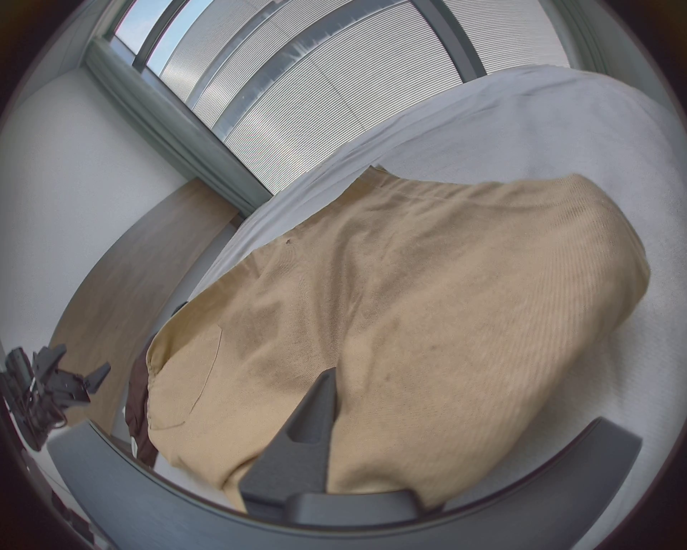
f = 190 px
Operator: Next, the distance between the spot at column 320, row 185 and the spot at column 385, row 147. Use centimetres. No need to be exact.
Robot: The distance is about 16 centimetres.
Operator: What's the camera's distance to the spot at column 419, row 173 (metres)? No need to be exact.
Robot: 0.17 metres.
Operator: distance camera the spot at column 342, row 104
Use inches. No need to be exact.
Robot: Close to 30 inches.
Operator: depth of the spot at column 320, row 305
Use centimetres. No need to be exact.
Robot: It's 13 centimetres away.
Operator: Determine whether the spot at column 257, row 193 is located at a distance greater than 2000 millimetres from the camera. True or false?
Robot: False.
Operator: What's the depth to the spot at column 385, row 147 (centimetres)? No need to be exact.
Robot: Roughly 31 centimetres.
